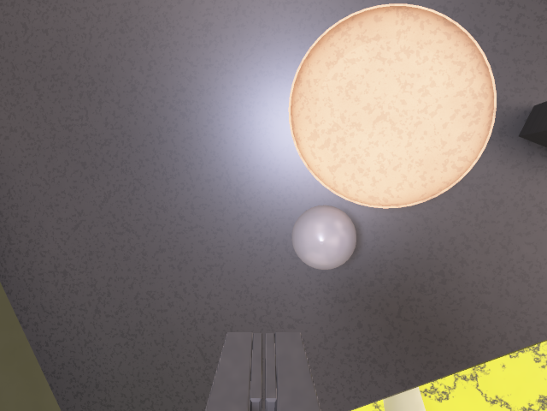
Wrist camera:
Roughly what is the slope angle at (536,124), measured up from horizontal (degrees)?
~90°

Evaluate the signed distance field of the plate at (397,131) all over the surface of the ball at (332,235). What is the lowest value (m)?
~0.008 m

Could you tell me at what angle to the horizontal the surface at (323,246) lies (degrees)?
~7°

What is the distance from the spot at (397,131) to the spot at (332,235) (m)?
~0.092 m

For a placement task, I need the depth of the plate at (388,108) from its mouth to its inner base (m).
~0.015 m

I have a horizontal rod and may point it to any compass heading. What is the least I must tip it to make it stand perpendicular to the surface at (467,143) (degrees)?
~60°

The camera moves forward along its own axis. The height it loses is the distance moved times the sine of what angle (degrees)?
~78°

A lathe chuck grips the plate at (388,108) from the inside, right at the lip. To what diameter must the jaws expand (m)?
~0.134 m

